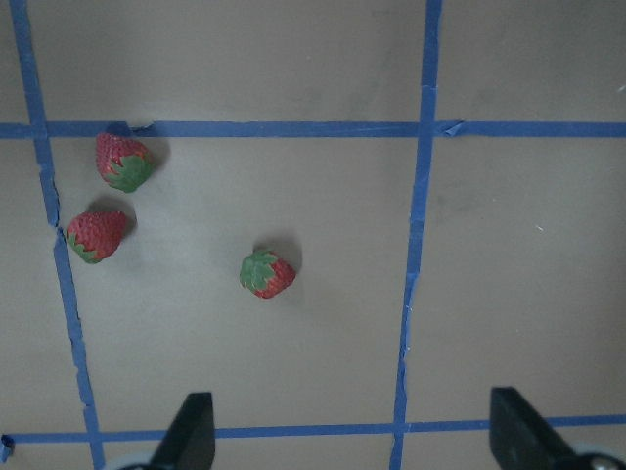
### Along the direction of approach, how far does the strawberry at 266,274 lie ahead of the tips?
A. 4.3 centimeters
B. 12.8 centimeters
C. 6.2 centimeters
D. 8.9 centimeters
B

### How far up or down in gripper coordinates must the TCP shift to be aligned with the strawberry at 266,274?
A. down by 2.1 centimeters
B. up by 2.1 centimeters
B

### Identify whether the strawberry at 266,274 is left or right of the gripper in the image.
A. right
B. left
B

